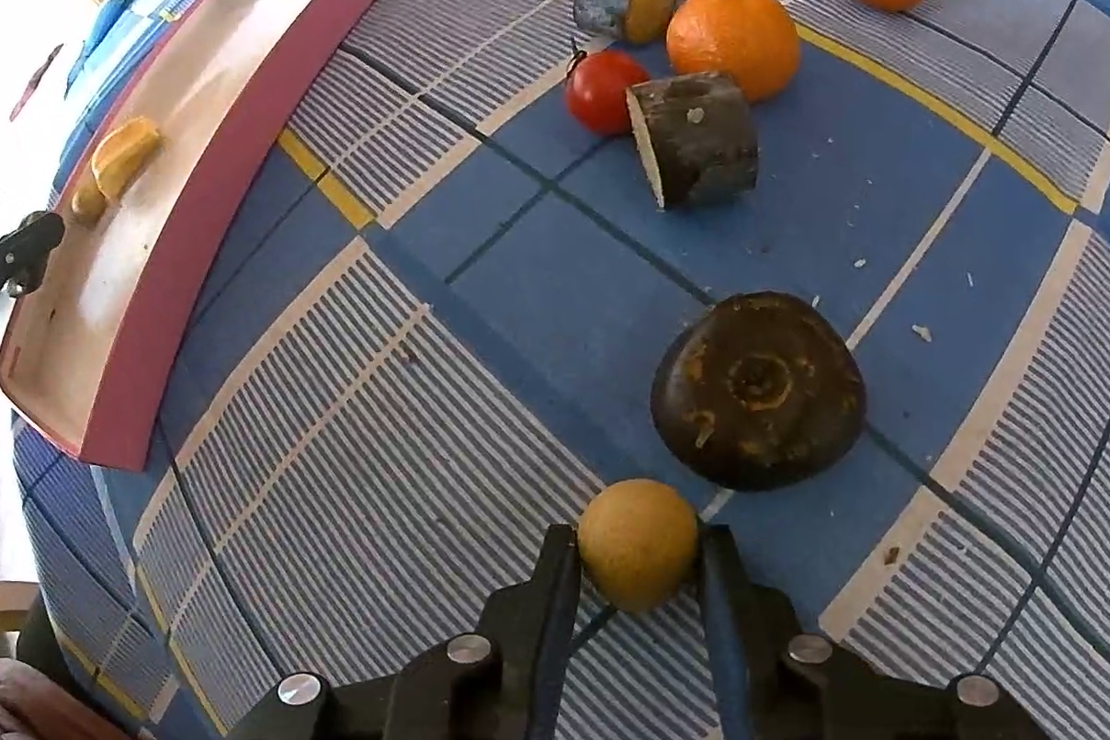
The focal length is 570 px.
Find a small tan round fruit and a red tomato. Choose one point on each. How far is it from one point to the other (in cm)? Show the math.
Small tan round fruit: pixel (638, 544), depth ≈ 10.4 cm
Red tomato: pixel (604, 91), depth ≈ 14.3 cm
Gap in the image plane ≈ 11.4 cm
Depth gap = 14.3 - 10.4 = 3.9 cm
Straight-line distance = √(gap in the image plane² + depth gap²) = √(11.4² + 3.9²) = 12.0 cm
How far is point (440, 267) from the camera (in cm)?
15.3
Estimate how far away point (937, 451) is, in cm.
12.2
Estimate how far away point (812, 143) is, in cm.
15.2
